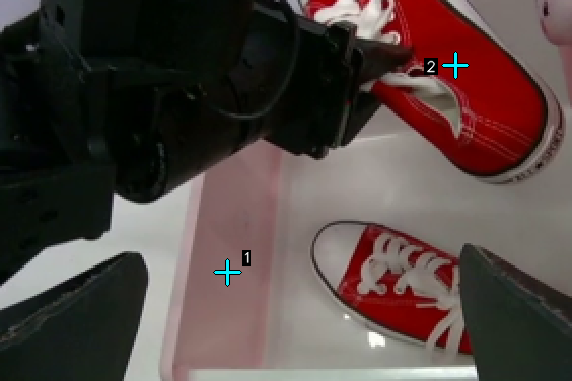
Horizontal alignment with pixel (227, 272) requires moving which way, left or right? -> Left
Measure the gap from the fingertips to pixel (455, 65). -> Approximately 0.201 m
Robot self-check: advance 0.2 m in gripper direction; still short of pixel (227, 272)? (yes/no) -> No
